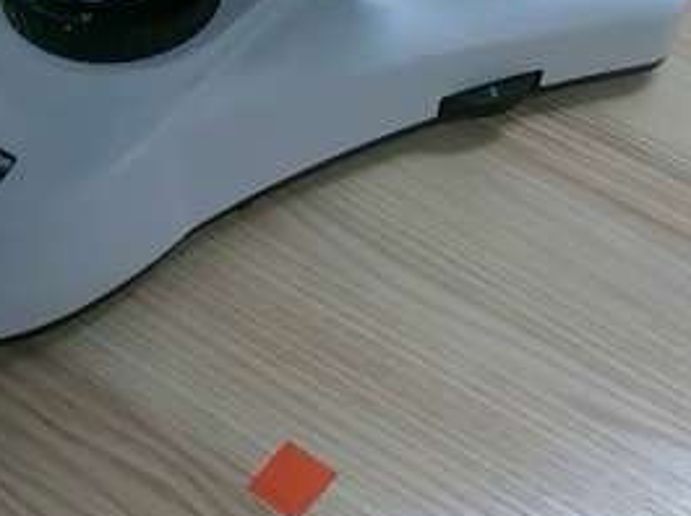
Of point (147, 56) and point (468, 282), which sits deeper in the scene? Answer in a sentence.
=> Between point (147, 56) and point (468, 282), the more distant from the lens is point (468, 282).
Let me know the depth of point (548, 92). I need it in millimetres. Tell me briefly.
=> The camera sees point (548, 92) at a depth of 402 mm.
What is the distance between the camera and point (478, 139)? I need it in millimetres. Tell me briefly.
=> Looking through the camera, point (478, 139) is about 386 mm away.
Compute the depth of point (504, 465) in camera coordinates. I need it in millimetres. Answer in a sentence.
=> The distance from the camera to point (504, 465) comes out to 307 mm.
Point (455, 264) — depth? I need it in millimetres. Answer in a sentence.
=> Seen from the camera, point (455, 264) lies at a depth of 351 mm.
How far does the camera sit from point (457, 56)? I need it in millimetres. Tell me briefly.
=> Point (457, 56) sits 355 mm from the camera.
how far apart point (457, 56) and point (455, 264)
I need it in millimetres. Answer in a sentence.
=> A string stretched from point (457, 56) to point (455, 264) would measure 71 mm.
